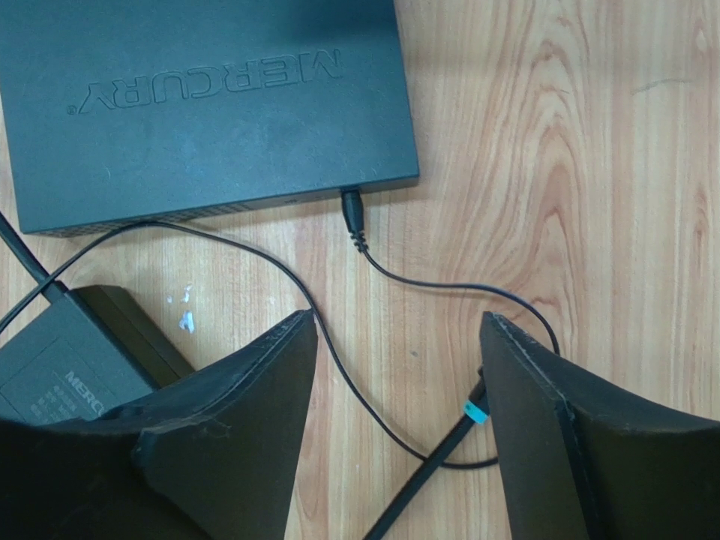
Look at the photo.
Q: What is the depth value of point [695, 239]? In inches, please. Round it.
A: 8
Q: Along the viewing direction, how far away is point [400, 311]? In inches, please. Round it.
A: 8
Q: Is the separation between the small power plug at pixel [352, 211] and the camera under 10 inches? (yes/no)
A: Yes.
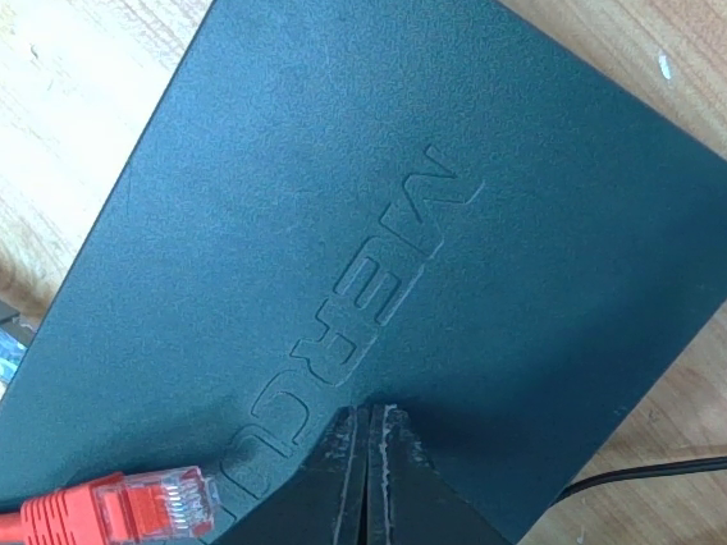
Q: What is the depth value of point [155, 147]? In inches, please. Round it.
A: 6
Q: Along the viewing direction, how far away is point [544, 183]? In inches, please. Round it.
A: 5
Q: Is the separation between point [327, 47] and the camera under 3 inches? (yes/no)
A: No.
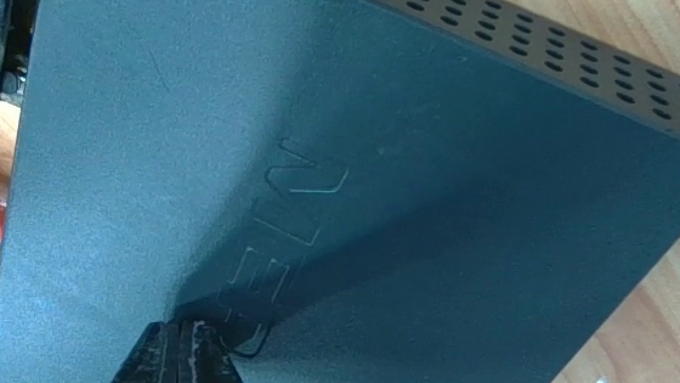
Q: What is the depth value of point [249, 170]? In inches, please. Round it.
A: 5
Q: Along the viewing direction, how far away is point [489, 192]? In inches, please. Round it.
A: 5
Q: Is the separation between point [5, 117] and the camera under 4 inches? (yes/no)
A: No.
